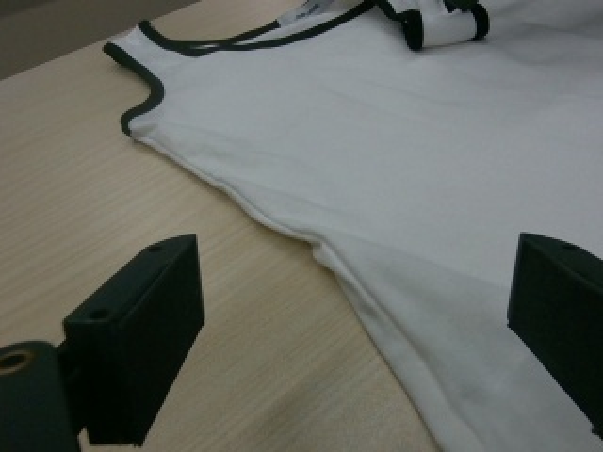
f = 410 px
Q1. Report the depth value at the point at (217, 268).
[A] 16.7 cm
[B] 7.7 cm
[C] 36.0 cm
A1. A

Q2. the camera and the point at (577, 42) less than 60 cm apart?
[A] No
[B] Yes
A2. B

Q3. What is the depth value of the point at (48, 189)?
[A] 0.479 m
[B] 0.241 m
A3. B

